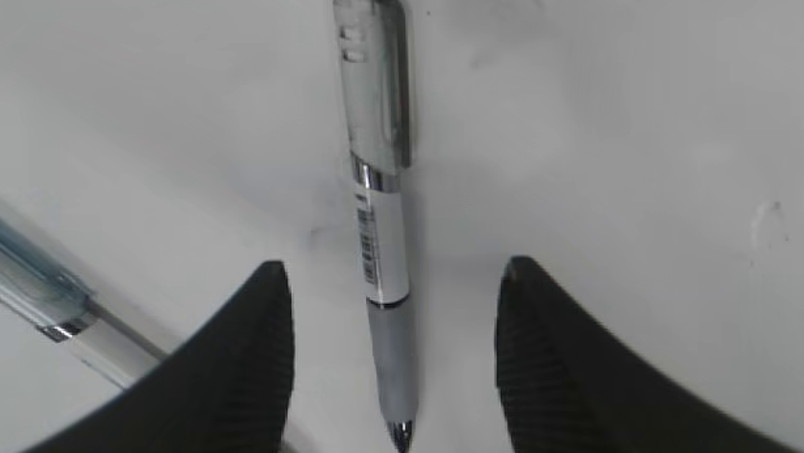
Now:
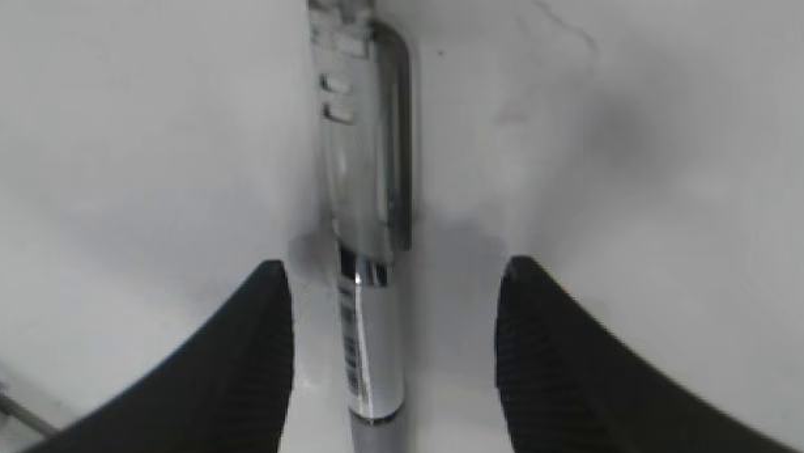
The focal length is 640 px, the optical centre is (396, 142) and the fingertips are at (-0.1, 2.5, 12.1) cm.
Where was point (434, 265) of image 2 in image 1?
[430, 182]
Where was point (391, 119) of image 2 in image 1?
[393, 64]
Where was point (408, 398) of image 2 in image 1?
[414, 286]
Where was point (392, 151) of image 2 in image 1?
[395, 86]
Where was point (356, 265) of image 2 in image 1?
[368, 175]
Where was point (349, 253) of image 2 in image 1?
[363, 166]
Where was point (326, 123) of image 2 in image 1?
[345, 64]
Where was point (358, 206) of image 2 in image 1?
[370, 129]
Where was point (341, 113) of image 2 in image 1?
[356, 55]
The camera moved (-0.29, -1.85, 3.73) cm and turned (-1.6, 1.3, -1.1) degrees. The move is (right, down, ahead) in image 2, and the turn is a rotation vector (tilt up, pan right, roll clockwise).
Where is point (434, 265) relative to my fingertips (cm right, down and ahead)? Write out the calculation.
Same point in image 1: (430, 182)
Lens distortion: small
Corrected for the turn = (430, 182) rotated by (1.6, -1.3, 1.1) degrees = (415, 165)
Parallax in y = 165 − 265 = -100 px
Pixels from centre = 165 − 142 = 23 px
Depth = (focal length × move down − pixels from centre × move ahead) / parallax = (640 × (-1.85) − 23 × 3.73) / (-100) = (-1184 − 85.79) / (-100) = -1269.79 / (-100) = 12.7 cm
Right of the camera = (x − centre x) × depth / focal length = (434 − 396) × 12.7 / 640 = 0.8 cm
Down from the camera = (y − centre y) × depth / focal length = (265 − 142) × 12.7 / 640 = 2.4 cm
Offset = (right, down, depth) − fingertips = (0.8, 2.4, 12.7) − (-0.1, 2.5, 12.1) = (0.9, -0.1, 0.6) cm
If I closed now, would that point be between the fingertips? maybe
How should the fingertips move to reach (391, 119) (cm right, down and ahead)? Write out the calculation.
Same point in image 1: (393, 64)
Lens distortion: small
Corrected for the turn = (393, 64) rotated by (1.6, -1.3, 1.1) degrees = (380, 46)
Parallax in y = 46 − 119 = -73 px
Pixels from centre = 46 − 142 = -96 px
Depth = (focal length × move down − pixels from centre × move ahead) / parallax = (640 × (-1.85) − (-96) × 3.73) / (-73) = (-1184 − (-358.08)) / (-73) = -825.92 / (-73) = 11.3 cm
Right of the camera = (x − centre x) × depth / focal length = (391 − 396) × 11.3 / 640 = -0.1 cm
Down from the camera = (y − centre y) × depth / focal length = (119 − 142) × 11.3 / 640 = -0.4 cm
Offset = (right, down, depth) − fingertips = (-0.1, -0.4, 11.3) − (-0.1, 2.5, 12.1) = (0.0, -2.9, -0.8) cm
If I closed now, would that point be between the fingertips? no
